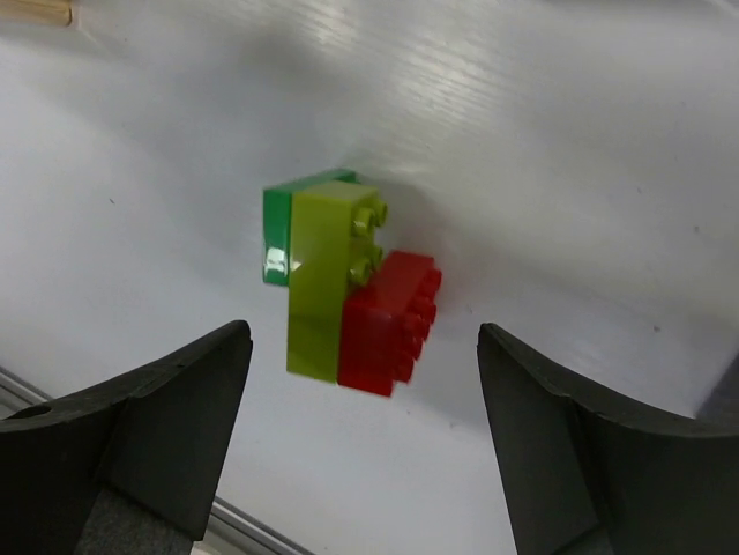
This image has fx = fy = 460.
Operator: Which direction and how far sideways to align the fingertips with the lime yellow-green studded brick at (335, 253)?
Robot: left by 0.008 m
